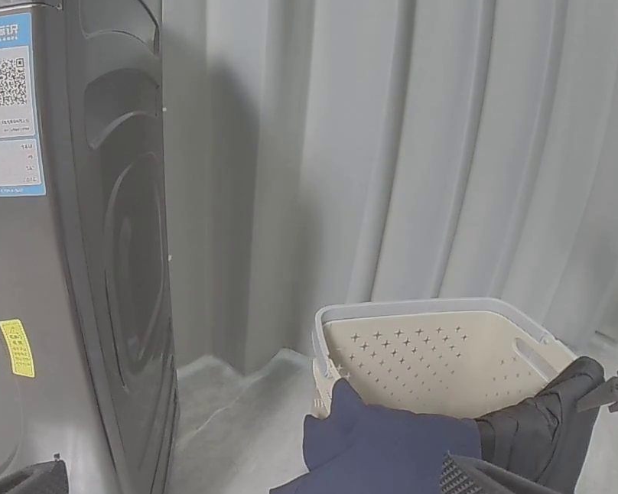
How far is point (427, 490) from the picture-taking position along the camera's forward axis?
396 mm

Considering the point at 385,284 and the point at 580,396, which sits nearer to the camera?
the point at 580,396

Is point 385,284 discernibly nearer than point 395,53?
No

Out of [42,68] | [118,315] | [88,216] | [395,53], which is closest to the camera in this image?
[42,68]

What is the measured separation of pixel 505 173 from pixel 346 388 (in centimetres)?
68.7

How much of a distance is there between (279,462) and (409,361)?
321 millimetres

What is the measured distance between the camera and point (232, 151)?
2.464ft

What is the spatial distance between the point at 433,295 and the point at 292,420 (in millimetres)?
431

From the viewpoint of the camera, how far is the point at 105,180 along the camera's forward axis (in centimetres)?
29.6

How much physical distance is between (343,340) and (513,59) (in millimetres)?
713

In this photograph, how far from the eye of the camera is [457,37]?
0.732m

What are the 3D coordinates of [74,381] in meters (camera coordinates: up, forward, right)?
(-0.106, 0.265, -0.181)

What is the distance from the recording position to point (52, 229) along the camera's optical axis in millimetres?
219

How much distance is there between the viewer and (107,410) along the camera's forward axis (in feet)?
0.994

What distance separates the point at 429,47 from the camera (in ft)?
2.510

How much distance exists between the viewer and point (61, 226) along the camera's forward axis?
22.3 centimetres

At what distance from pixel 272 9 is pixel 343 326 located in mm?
547

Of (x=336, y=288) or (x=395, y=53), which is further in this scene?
(x=336, y=288)

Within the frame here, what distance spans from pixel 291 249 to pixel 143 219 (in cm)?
48.0

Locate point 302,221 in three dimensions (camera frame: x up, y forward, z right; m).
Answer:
(0.057, 0.894, -0.014)

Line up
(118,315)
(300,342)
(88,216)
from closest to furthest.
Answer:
(88,216), (118,315), (300,342)

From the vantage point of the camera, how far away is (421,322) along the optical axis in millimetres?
668

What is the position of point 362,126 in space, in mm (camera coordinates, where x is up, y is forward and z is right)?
(235, 770, 107)
